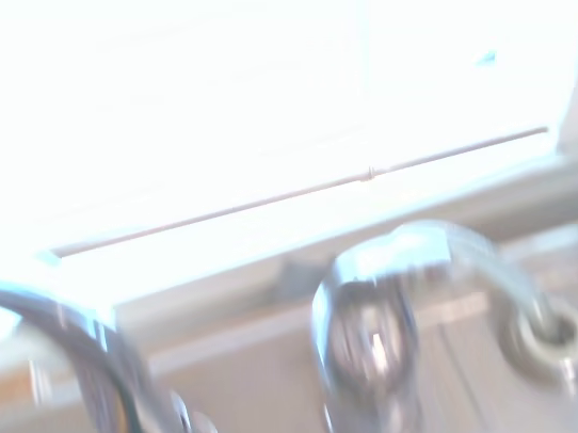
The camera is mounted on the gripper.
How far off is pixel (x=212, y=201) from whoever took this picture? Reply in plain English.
470 mm from the camera.
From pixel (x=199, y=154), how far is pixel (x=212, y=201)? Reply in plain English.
I'd say 41 mm.
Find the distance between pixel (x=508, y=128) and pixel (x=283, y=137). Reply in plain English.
They're about 173 mm apart.
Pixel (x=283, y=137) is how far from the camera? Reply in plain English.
450 mm.
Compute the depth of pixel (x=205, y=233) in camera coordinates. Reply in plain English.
Approximately 495 mm.
